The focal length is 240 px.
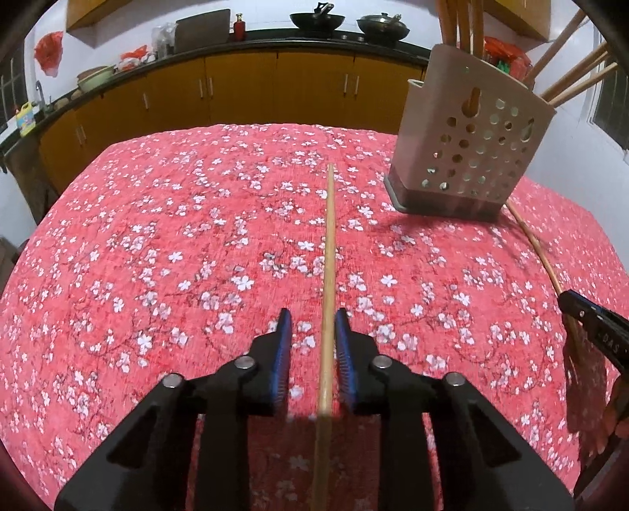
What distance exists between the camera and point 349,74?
0.965m

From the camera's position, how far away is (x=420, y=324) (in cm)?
13.1

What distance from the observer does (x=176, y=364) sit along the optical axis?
105 mm

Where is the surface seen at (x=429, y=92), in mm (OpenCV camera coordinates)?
(78, -109, 122)

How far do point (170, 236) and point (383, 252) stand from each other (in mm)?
159

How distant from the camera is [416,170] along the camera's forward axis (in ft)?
0.549

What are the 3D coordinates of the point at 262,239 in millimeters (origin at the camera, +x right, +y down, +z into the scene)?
(-35, -11, 166)

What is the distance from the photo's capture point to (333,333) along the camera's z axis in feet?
0.397

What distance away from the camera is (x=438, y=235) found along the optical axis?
181mm

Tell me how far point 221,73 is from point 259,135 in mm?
1073

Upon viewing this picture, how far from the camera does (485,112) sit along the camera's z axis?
11.8 centimetres

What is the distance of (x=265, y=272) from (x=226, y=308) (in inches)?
1.33

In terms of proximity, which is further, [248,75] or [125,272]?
[248,75]

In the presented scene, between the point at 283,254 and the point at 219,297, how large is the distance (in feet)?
0.164

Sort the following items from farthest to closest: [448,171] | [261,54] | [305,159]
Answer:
1. [261,54]
2. [305,159]
3. [448,171]

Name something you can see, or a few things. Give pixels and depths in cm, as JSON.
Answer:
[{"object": "beige perforated utensil holder", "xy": [468, 153], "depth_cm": 14.9}, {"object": "wooden chopstick", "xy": [329, 251], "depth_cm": 15.2}, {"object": "red floral tablecloth", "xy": [157, 255], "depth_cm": 15.0}]

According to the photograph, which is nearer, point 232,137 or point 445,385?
point 445,385
